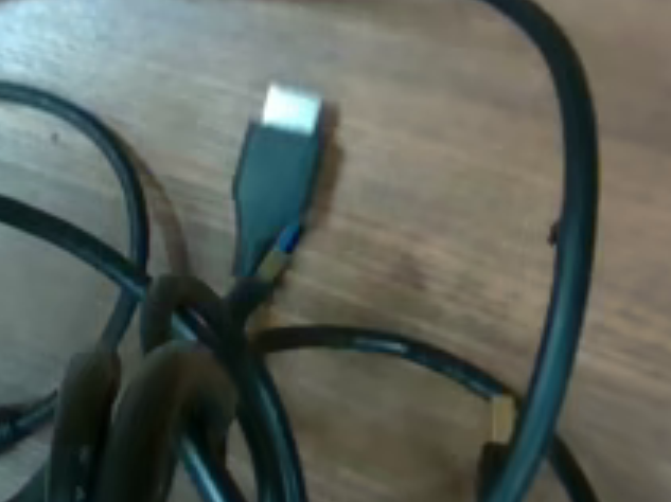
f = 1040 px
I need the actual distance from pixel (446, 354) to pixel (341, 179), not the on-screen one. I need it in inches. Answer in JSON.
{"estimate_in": 2.1}
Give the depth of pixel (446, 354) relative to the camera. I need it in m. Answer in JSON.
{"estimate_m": 0.277}
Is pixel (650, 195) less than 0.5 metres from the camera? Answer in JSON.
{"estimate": true}
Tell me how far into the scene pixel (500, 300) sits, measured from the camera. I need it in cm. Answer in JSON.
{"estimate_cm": 27.9}
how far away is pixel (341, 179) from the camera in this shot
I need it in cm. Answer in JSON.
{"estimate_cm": 28.7}
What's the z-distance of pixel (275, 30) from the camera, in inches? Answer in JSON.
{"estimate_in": 11.4}
